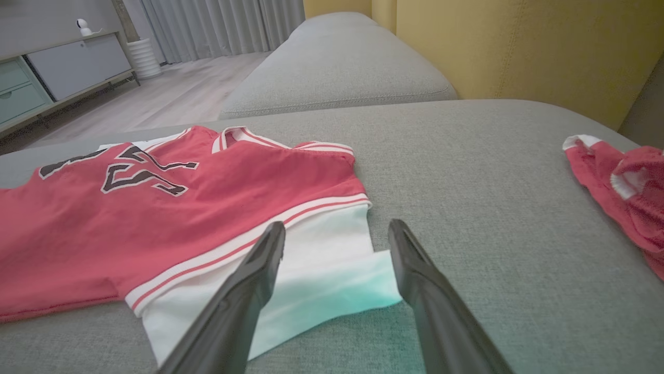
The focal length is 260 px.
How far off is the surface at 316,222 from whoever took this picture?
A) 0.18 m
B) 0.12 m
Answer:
A
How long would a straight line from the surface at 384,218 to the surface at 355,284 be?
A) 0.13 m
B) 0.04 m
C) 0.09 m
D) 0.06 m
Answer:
D
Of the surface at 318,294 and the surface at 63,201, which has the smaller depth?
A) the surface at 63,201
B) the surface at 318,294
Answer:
B
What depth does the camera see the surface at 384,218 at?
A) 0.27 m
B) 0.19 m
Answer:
B
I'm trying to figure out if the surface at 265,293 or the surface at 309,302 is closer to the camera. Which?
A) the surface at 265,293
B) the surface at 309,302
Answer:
A
